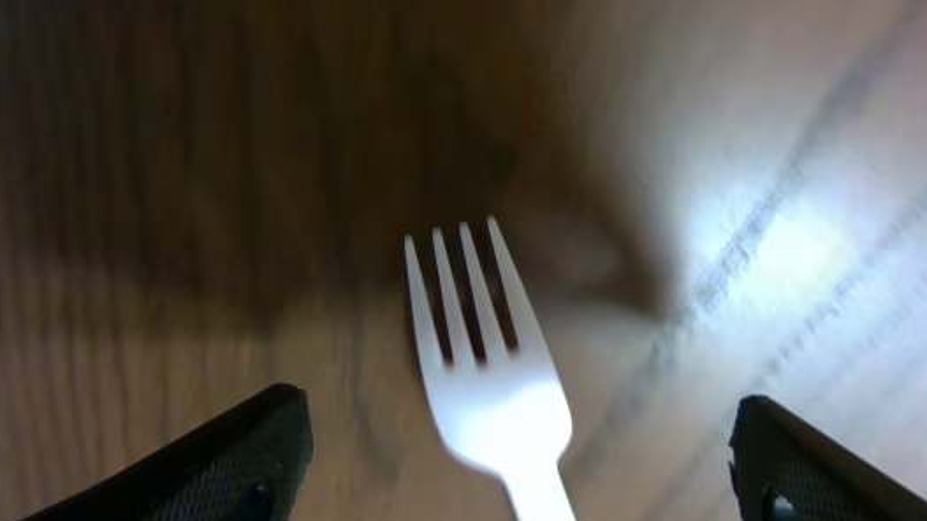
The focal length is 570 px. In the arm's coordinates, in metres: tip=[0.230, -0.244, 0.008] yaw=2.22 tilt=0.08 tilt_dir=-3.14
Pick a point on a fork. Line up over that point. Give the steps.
Fork: pixel (496, 398)
Spot straight below the gripper: (512, 364)
Gap right in the picture ≈ -0.003 m
Gap up in the picture ≈ -0.009 m
Picture right, in the arm's axes = (cos(yaw), sin(yaw)) = (cos(2.22), sin(2.22)) = (-0.605, 0.797)
Picture up, in the arm's axes = (-sin(yaw), cos(yaw)) = (-0.797, -0.605)
Move = gap right * picture right + gap up * picture up = -0.003 * (-0.605, 0.797) + (-0.009) * (-0.797, -0.605) = (0.009, 0.003) m
New position = tip + move = (0.230, -0.244) + (0.009, 0.003) = (0.239, -0.241) m
Length of the move = sqrt(0.009^2 + 0.003^2) = 0.009 m
Lined up already (within 0.02 m)? 0.009 < 0.02, so yes
